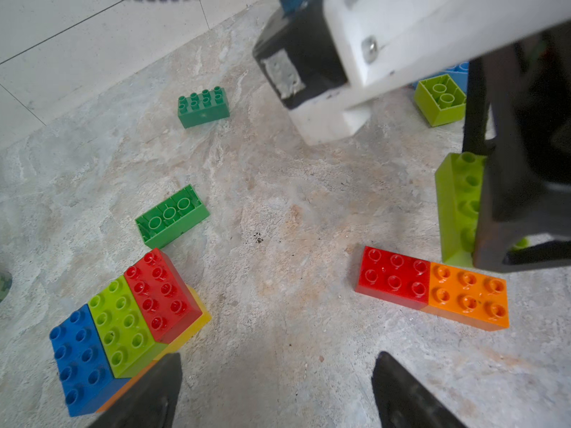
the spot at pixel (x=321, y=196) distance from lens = 0.24 meters
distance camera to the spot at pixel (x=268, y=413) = 0.16 meters
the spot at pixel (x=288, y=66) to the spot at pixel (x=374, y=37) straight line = 0.03 meters
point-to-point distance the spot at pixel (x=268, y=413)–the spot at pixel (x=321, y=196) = 0.17 meters
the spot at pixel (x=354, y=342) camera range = 0.17 meters
